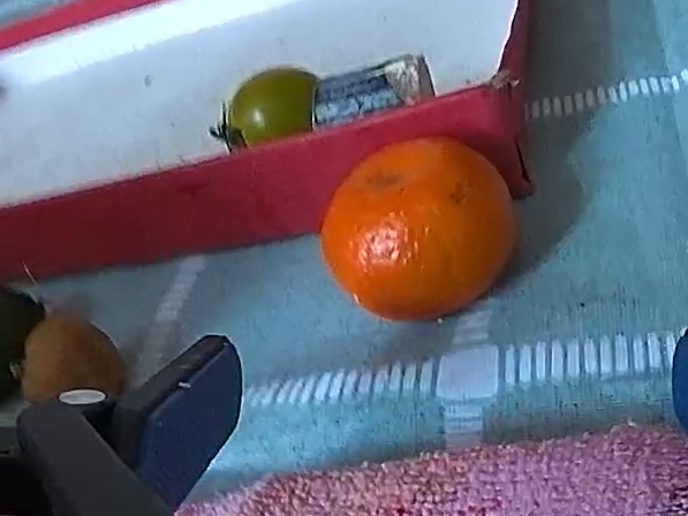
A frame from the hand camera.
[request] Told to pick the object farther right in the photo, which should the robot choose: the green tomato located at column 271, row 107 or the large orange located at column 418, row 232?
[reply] The large orange.
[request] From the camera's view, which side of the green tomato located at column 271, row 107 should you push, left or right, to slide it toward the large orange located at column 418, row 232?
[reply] Left.
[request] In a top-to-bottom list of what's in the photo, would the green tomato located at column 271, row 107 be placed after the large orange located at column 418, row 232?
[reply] No.
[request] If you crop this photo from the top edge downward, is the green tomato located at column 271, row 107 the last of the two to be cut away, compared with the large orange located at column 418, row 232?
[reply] No.
